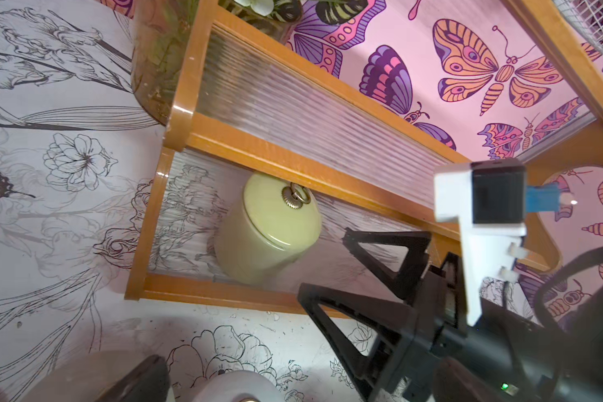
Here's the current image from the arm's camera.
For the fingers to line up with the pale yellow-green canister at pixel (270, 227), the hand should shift 2.6 cm left.
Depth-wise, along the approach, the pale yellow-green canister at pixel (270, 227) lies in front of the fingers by 13.0 cm.
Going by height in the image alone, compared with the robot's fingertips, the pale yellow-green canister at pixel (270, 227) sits higher.
